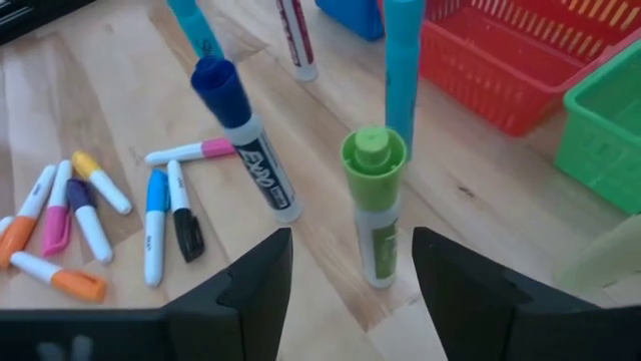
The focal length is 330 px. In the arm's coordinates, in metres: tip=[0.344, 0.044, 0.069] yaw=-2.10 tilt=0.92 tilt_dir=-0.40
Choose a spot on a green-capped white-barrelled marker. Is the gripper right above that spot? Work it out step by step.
Green-capped white-barrelled marker: at (372, 207)
Going straight down, the gripper lands at: (365, 295)
Error right in the image ≈ 0.008 m
Error up in the image ≈ 0.005 m
Image right, in the arm's axes = (cos(yaw), sin(yaw)) = (cos(-2.10), sin(-2.10)) = (-0.505, -0.863)
Image up, in the arm's axes = (-sin(yaw), cos(yaw)) = (0.863, -0.505)
Move = error right × image right + error up × image up = 0.008 × (-0.505, -0.863) + 0.005 × (0.863, -0.505) = (0.000, -0.009) m
Target = tip + move = (0.344, 0.044) + (0.000, -0.009) = (0.344, 0.035) m
Length of the move = √(0.000² + (-0.009)²) = 0.009 m
Lined up (within 0.02 m)? 0.009 < 0.02, so yes
